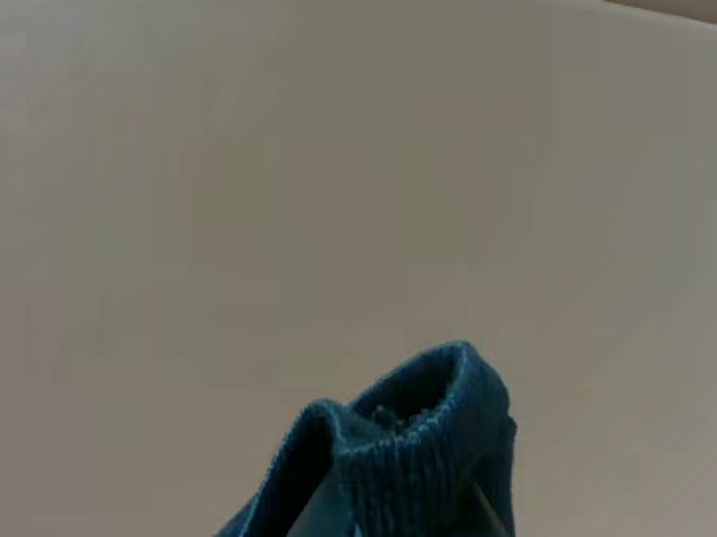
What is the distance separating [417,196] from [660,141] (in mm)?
166

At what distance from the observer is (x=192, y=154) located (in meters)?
0.394

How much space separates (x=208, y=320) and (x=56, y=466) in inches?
6.11

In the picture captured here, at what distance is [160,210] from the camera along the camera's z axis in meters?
0.405

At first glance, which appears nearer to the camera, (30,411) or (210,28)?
(210,28)

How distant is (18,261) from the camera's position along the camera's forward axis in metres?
0.412

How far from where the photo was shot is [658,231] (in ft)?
1.404

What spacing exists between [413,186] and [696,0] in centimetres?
21.1

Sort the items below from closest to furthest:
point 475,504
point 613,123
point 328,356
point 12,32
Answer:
point 475,504 → point 12,32 → point 613,123 → point 328,356

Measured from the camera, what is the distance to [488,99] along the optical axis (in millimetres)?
391

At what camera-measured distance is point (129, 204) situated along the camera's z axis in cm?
40.3

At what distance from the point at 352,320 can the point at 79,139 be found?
20.3cm

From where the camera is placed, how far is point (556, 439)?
1.584 feet

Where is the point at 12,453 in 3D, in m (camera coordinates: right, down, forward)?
(-0.235, 0.126, 0.460)

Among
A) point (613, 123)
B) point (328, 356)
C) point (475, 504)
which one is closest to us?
point (475, 504)

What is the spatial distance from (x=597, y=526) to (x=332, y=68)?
412mm

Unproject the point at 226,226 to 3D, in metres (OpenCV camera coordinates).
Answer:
(-0.083, -0.027, 0.411)

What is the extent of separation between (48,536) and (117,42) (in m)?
0.352

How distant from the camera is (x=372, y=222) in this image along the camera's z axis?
0.415 meters

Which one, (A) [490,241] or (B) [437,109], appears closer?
(B) [437,109]

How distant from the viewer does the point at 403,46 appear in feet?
1.242

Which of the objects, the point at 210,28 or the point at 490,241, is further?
the point at 490,241

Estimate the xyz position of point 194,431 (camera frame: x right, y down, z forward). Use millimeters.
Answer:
(-113, 113, 461)
